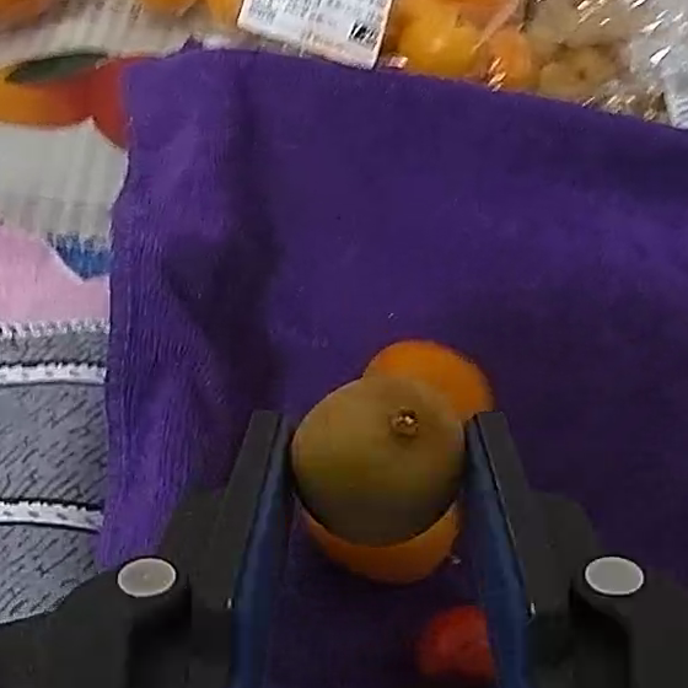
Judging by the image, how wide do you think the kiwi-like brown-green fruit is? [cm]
2.6cm
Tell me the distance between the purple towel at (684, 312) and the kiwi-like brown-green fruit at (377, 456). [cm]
18.8cm
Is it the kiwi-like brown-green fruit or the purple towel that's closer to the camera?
the kiwi-like brown-green fruit
